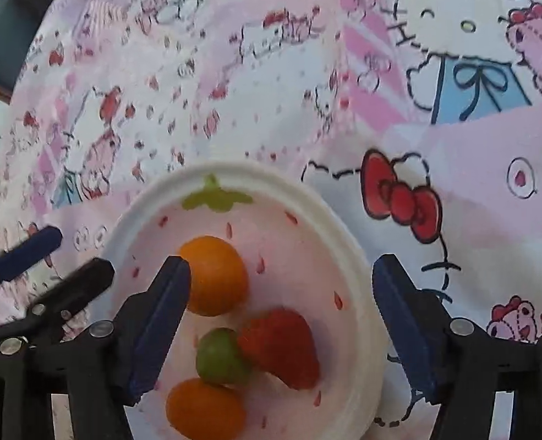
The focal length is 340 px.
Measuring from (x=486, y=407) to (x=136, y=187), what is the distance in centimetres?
23.7

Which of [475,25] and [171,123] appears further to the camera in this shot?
[171,123]

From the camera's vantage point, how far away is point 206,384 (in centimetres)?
16.5

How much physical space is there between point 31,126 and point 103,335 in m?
0.380

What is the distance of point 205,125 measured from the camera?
215mm

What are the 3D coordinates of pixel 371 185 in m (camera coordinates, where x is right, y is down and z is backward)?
(0.047, -0.015, -0.153)

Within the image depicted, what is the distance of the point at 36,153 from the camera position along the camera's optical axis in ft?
1.009

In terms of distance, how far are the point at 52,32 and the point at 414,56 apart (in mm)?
437

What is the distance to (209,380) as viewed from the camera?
0.166 metres

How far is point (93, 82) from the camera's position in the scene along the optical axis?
309 millimetres

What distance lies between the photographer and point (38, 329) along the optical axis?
0.121 meters

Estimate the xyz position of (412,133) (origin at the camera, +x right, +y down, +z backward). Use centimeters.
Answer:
(6.4, -3.8, -14.0)

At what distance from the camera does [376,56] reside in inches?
6.30

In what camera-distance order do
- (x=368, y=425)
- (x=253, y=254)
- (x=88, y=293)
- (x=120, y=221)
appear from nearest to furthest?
1. (x=368, y=425)
2. (x=88, y=293)
3. (x=253, y=254)
4. (x=120, y=221)

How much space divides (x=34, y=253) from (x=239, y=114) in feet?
0.552

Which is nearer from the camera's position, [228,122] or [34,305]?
[34,305]

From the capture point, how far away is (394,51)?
0.157 metres

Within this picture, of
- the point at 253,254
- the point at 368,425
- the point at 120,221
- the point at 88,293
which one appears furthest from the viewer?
the point at 120,221

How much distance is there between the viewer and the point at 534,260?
0.359 feet

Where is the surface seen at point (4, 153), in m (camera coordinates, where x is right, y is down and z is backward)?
(-0.351, -0.073, -0.338)

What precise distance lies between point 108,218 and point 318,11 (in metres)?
0.215

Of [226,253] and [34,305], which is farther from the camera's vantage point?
[226,253]

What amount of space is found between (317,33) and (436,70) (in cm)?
8.3
